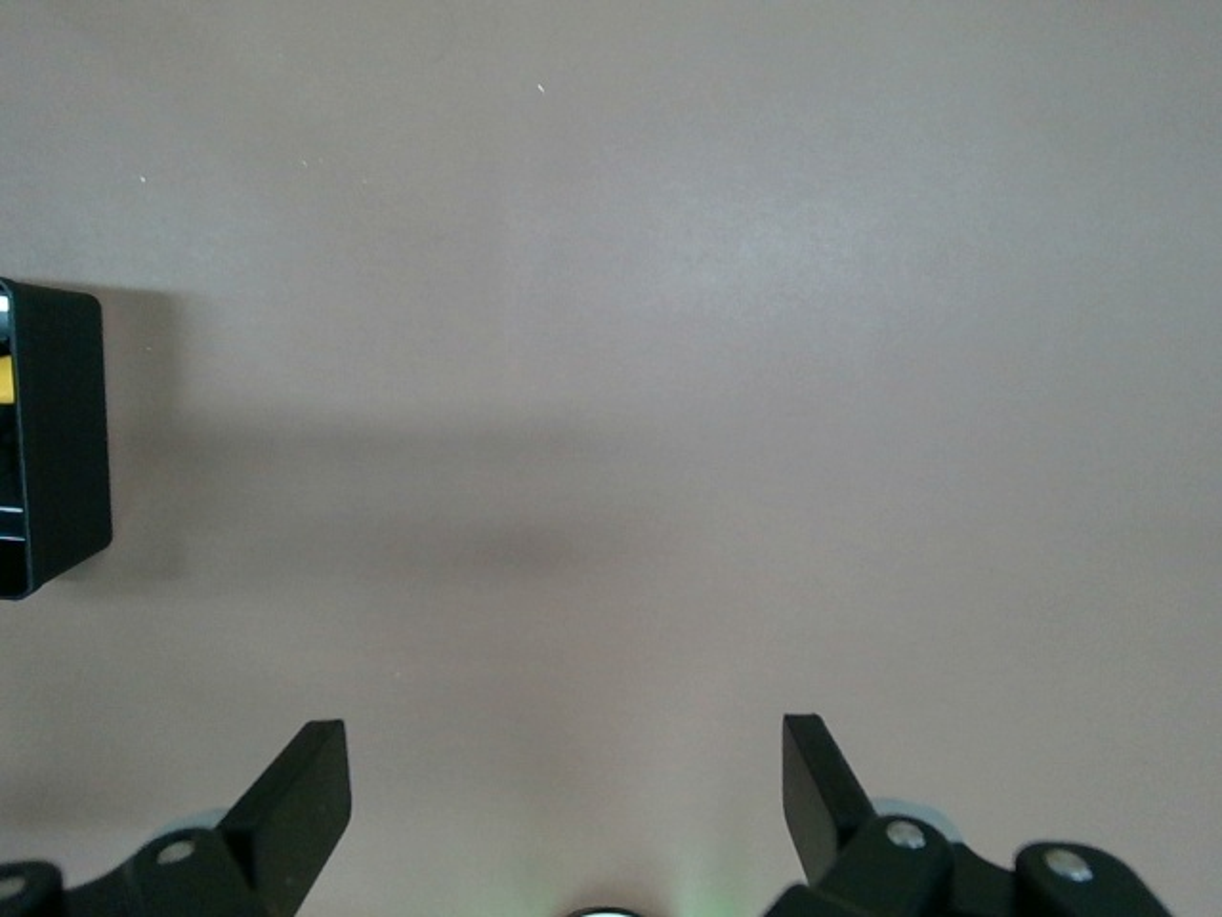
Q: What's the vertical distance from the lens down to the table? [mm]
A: Approx. 616 mm.
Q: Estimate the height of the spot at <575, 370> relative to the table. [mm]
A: Approx. 0 mm.
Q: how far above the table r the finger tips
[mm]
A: Approx. 467 mm.
